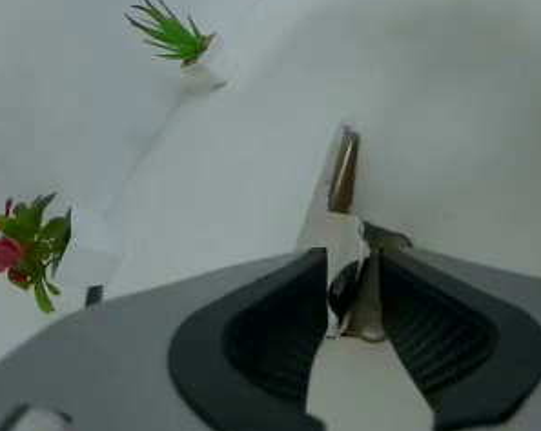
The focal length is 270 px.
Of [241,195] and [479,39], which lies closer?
[479,39]

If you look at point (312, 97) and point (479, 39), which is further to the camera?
point (312, 97)

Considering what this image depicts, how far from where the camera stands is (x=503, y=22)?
0.372ft

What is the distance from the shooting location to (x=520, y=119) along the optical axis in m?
0.107

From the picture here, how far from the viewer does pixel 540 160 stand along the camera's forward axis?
9.9 centimetres

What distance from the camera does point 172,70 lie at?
0.359 meters

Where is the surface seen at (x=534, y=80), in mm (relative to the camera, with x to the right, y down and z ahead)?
(156, -71, 101)

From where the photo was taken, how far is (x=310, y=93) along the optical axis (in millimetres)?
221

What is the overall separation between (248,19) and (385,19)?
23.9cm

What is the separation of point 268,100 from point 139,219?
218 millimetres

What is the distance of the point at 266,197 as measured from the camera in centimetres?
22.5

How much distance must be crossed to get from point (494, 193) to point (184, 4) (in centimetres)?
42.0

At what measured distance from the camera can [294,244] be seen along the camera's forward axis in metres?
0.197

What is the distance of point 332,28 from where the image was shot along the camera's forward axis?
22.5cm

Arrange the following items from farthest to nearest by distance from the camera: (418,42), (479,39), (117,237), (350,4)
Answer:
(117,237), (350,4), (418,42), (479,39)

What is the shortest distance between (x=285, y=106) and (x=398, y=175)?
12.9cm

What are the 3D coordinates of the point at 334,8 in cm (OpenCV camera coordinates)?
(5.8, -21.9, 23.2)

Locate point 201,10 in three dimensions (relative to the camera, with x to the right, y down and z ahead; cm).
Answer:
(-11.8, -27.7, 32.7)

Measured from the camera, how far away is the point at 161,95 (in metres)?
0.373

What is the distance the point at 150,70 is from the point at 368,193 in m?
0.343

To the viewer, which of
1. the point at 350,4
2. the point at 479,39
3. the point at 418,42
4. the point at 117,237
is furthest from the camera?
the point at 117,237

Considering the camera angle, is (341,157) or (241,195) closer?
(341,157)

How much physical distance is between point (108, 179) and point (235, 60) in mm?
249
